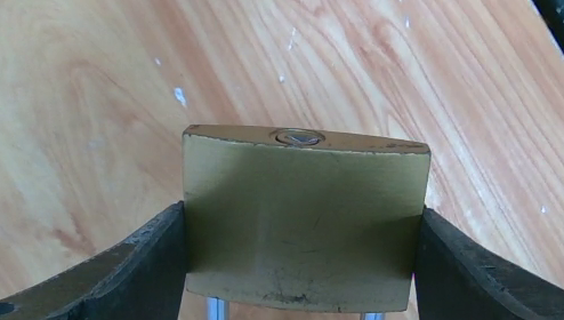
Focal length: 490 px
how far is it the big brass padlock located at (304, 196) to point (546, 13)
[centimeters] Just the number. 13.5
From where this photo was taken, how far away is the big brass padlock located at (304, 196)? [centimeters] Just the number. 12.9
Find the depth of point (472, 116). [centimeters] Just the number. 19.1
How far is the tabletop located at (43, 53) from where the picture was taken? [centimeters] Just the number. 19.7
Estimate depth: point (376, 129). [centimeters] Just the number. 19.3
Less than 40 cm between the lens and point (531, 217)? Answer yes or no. Yes.
